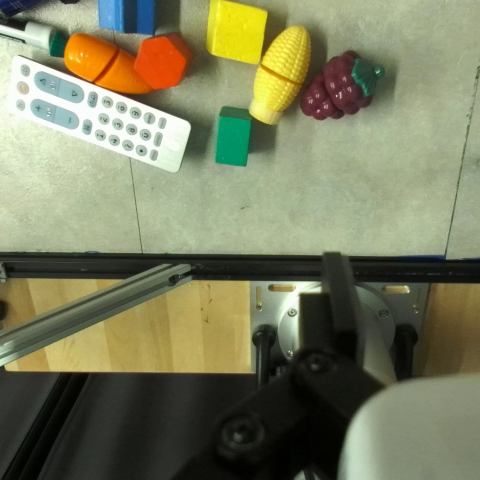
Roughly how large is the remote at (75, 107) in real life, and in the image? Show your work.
Actual size ≈ 14.9 cm
Edge pixels: (10, 82), (185, 149)
Size in pixels = √((185 − 10)² + (149 − 82)²) = 187 px
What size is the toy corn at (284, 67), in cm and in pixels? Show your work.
Actual size ≈ 7.8 cm
Edge pixels: (258, 119), (304, 28)
Size in pixels = √((304 − 258)² + (119 − 28)²) = 102 px
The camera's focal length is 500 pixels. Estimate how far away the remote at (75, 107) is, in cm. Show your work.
Depth = focal length × actual size / size in pixels = 500 × 14.9 / 187 = 39.8 cm
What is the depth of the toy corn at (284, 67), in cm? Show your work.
Depth = focal length × actual size / size in pixels = 500 × 7.8 / 102 = 38.2 cm
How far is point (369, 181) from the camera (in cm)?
47.4
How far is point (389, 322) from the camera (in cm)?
54.0
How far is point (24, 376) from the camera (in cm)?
115.5
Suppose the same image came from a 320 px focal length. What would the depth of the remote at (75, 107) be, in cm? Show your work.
Depth = focal length × actual size / size in pixels = 320 × 14.9 / 187 = 25.5 cm
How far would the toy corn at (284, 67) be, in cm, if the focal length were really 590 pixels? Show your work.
Depth = focal length × actual size / size in pixels = 590 × 7.8 / 102 = 45.1 cm
